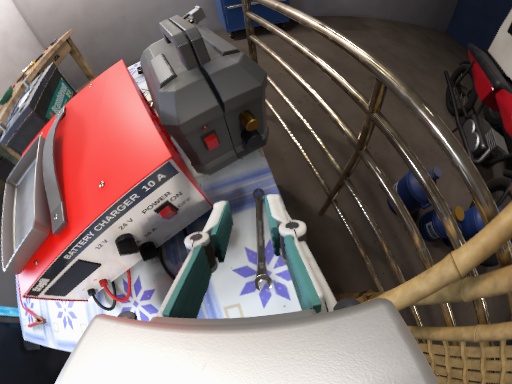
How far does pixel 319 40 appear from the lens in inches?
66.14

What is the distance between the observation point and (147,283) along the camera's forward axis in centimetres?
26.0

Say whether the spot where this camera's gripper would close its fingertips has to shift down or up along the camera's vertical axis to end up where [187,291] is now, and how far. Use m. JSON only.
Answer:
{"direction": "down", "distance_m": 0.025}

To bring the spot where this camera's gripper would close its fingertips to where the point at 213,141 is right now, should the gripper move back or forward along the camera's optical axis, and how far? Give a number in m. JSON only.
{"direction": "forward", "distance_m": 0.068}

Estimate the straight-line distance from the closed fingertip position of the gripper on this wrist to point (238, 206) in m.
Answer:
0.125

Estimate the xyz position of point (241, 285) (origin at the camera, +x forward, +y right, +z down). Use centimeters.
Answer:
(25.2, -1.9, 12.1)

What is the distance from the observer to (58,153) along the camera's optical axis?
0.192 metres

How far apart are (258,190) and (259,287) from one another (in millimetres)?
134

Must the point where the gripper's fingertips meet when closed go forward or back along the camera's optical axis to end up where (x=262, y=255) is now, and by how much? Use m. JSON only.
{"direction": "forward", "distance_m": 0.090}

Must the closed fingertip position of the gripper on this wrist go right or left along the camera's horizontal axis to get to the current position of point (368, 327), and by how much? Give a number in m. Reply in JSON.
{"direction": "right", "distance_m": 0.034}

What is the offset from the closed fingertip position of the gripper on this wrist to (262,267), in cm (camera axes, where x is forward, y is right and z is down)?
(8.4, 1.5, 7.4)

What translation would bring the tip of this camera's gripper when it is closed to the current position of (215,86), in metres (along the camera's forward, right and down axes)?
(0.027, -0.036, -0.134)

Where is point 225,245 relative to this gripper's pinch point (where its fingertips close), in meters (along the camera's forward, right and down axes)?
(-0.021, -0.016, 0.017)

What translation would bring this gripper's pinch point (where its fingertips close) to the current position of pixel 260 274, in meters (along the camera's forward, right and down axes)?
(0.081, 0.012, 0.083)

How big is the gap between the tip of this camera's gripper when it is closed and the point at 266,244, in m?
0.112

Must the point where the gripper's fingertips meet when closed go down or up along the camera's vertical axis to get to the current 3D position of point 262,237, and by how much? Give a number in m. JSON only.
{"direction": "down", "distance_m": 0.037}

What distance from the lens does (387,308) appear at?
0.133 ft

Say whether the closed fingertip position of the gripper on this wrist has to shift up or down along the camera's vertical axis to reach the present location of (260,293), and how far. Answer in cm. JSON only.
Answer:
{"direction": "down", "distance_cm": 10.8}
